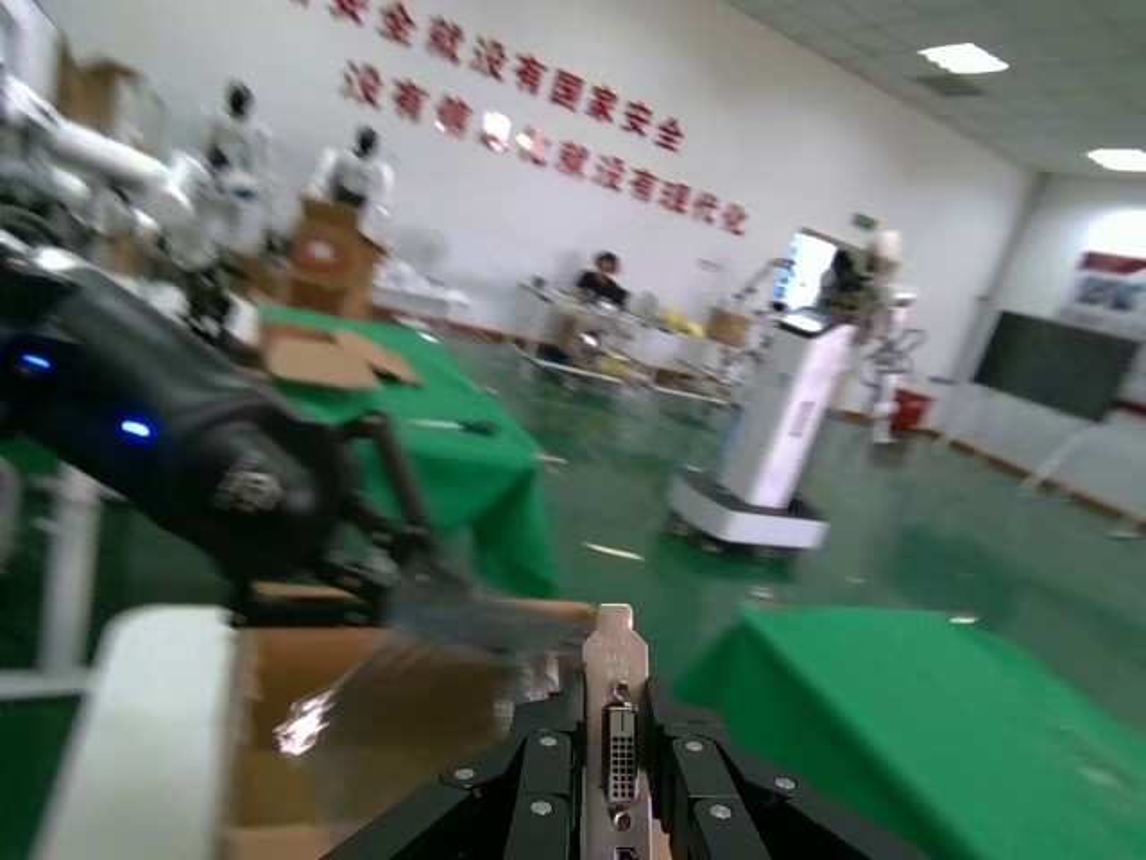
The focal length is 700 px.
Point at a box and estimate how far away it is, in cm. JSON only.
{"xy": [332, 278], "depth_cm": 335.4}
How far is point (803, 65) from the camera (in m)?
6.355
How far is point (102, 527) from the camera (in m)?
2.116
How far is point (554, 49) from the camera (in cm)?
566.6
